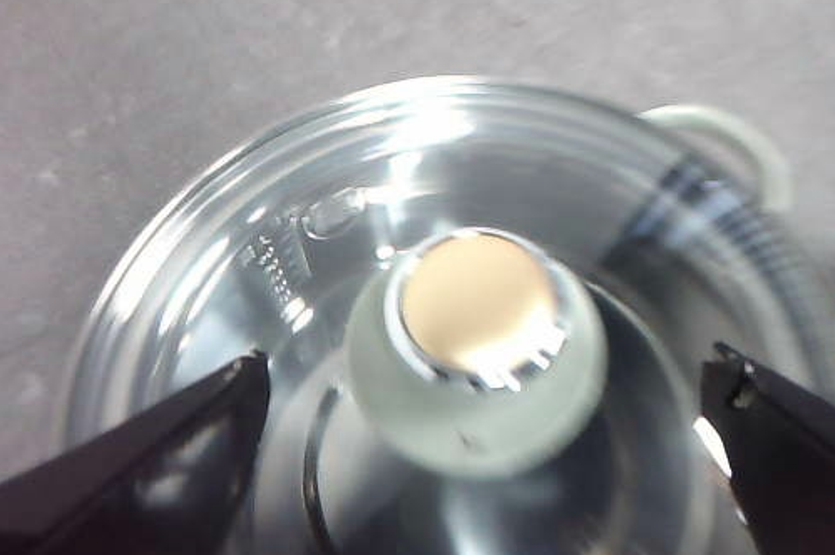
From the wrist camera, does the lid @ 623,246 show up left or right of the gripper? right
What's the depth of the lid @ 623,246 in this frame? 30.7 centimeters
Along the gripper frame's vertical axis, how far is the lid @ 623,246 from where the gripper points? 4.6 centimeters down
